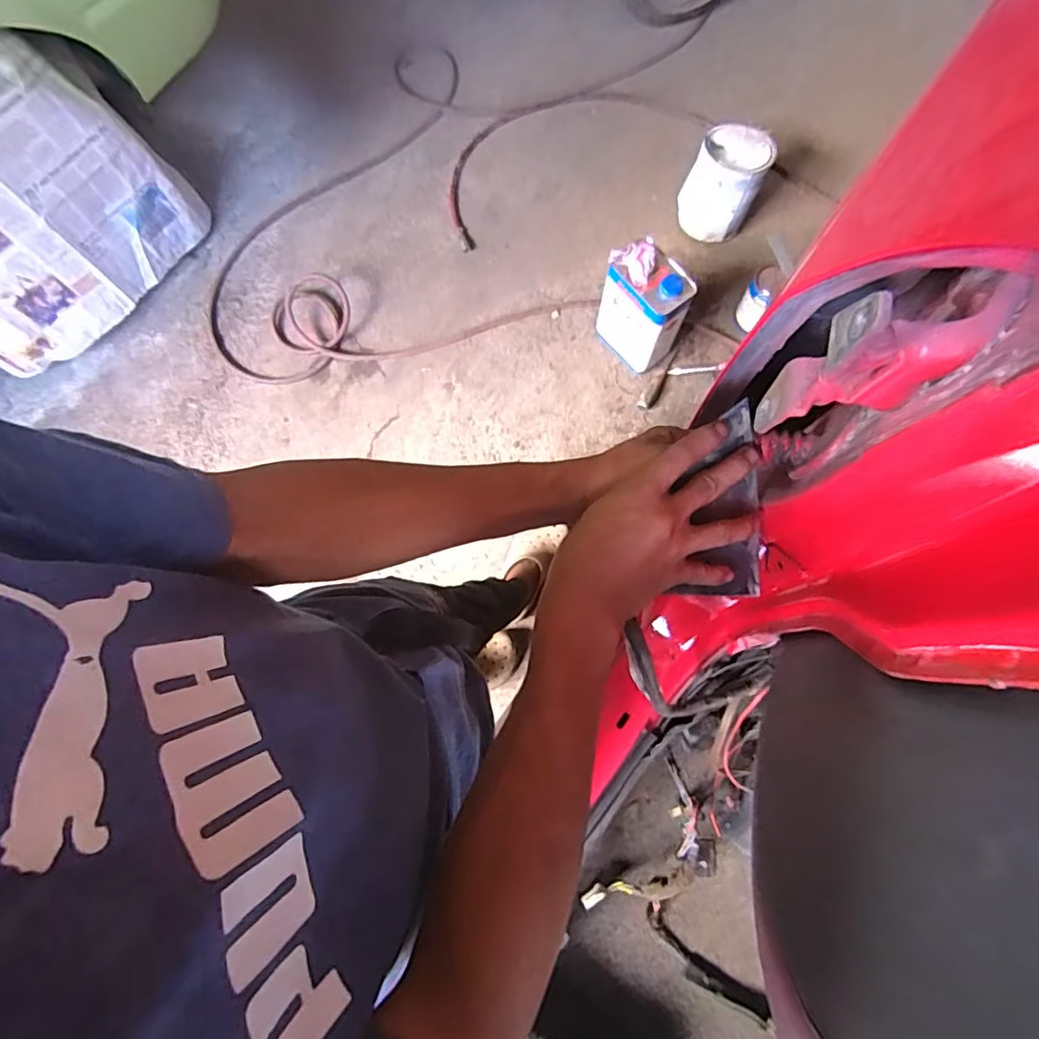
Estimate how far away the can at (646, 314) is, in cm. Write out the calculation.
Edges: (659, 254), (658, 364)
Physical size ≈ 25.3 cm
Apparent size = √((659 - 658)² + (364 - 254)²) = 110 px
Focal length ≈ 570 px
Depth = focal length · physical size / apparent size = 570 · 25.3 / 110 = 131.1 cm
